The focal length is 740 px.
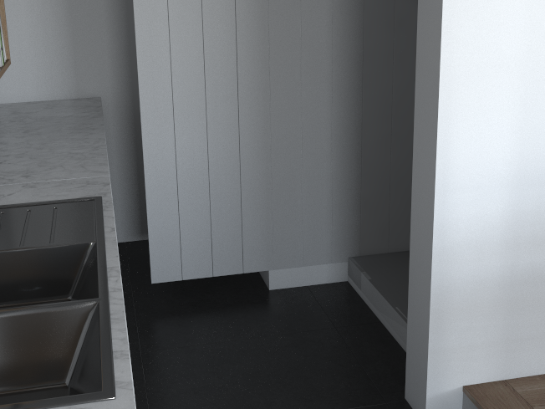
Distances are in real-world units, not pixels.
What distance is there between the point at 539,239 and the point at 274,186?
137cm

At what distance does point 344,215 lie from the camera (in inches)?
147

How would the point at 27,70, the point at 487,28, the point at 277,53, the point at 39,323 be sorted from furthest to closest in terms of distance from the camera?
the point at 27,70 → the point at 277,53 → the point at 487,28 → the point at 39,323

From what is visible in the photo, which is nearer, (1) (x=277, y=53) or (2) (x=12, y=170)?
(2) (x=12, y=170)

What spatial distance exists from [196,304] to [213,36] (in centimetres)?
130

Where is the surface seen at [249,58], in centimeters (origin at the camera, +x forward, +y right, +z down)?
(337, -11, -67)

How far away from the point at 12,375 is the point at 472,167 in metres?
1.55

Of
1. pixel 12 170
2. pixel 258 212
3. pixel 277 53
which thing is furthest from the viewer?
pixel 258 212

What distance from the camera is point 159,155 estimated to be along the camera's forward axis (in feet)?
11.2

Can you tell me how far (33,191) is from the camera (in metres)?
2.47

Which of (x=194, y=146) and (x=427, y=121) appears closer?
(x=427, y=121)

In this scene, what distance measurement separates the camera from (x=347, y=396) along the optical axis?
114 inches

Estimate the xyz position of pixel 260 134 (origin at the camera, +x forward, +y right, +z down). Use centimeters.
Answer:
(350, -6, -33)

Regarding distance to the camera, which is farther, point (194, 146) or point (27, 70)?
point (27, 70)

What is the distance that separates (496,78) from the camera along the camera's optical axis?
7.76 feet

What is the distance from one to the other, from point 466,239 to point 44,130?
194 cm

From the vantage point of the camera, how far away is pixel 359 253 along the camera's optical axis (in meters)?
3.83

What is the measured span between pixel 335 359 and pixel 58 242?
1.51m

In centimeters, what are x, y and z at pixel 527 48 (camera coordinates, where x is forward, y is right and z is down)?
(236, 81, -49)

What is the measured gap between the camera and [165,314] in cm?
353

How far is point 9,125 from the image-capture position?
3.47 metres

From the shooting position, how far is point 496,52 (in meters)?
2.34

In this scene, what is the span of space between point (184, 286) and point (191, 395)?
98 centimetres
